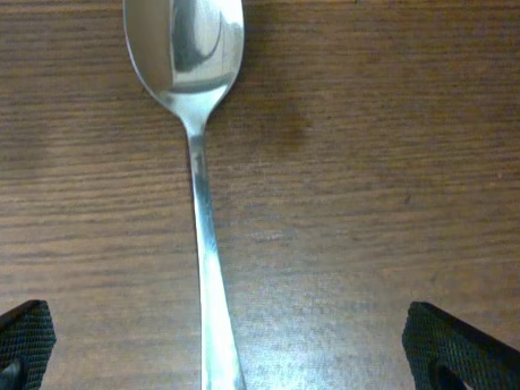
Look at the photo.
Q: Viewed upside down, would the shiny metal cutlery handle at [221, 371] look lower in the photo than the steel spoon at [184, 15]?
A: no
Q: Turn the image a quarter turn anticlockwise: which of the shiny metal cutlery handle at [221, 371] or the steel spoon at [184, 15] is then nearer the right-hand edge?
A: the shiny metal cutlery handle
